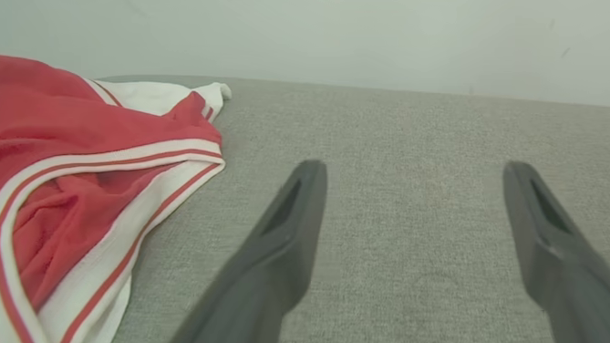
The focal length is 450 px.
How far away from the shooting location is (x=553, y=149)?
310mm

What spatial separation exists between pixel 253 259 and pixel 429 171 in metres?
0.228

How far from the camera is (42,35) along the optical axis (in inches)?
25.73

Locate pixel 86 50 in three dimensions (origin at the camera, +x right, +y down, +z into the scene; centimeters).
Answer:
(-29.2, -16.5, 65.5)

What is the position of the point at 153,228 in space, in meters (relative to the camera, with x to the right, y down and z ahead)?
(-0.083, 0.031, 0.267)

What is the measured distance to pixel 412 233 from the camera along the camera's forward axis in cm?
24.3

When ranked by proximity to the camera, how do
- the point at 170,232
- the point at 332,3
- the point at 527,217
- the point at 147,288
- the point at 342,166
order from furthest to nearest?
the point at 332,3
the point at 342,166
the point at 170,232
the point at 147,288
the point at 527,217

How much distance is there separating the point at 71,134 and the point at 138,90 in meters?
0.092

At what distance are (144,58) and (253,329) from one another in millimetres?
635

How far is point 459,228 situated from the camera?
0.244 m

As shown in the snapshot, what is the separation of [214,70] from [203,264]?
440 millimetres

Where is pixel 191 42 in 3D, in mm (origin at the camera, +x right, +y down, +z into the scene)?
(-148, -173, 621)

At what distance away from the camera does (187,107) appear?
0.319 meters

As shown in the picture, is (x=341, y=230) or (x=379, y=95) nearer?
(x=341, y=230)

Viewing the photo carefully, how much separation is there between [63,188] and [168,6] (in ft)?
1.374

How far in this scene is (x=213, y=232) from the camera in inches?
10.25

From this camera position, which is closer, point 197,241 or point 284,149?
point 197,241

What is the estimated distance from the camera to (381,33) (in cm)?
56.6

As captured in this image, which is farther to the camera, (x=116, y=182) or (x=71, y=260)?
(x=116, y=182)

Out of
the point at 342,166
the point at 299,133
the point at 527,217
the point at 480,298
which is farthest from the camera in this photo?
the point at 299,133

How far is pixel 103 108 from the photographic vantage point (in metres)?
0.320

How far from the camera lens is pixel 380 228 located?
24.9 centimetres

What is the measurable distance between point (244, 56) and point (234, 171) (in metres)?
0.352
